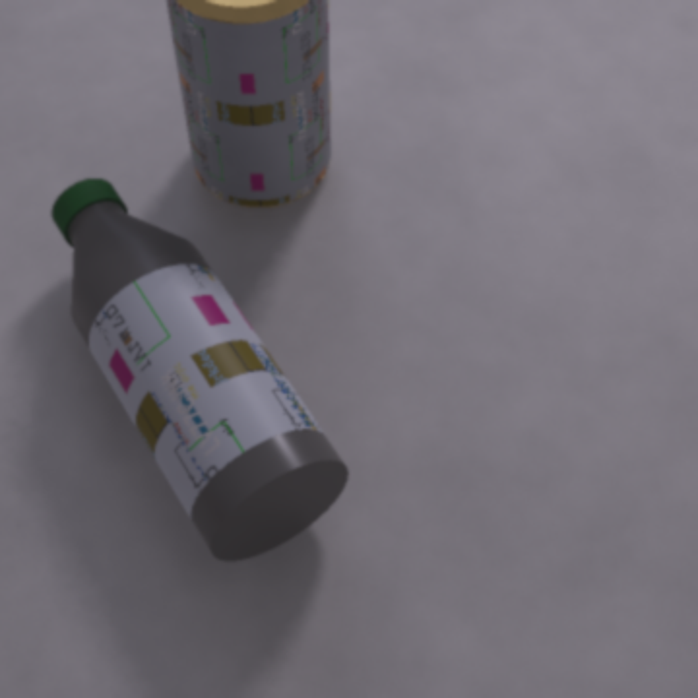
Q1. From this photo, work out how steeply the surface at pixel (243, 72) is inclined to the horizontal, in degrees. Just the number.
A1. 90

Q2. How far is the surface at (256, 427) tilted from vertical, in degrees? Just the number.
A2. 83

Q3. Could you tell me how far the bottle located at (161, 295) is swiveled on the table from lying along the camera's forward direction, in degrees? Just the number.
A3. 32

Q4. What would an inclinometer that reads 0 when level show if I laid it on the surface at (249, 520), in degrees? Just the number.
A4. 90

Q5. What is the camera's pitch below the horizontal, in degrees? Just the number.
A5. 58

